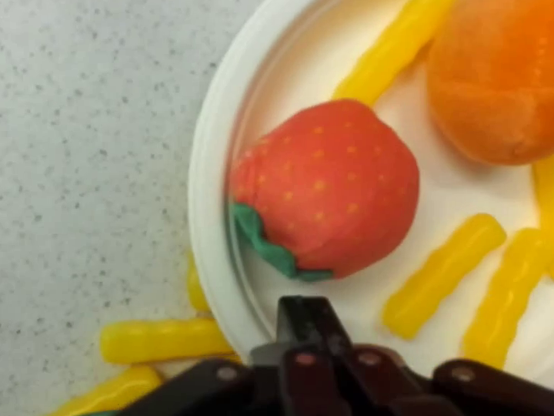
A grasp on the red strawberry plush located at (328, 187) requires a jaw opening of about 0.051 m.
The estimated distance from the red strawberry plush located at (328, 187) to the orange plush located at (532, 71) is 0.063 m.
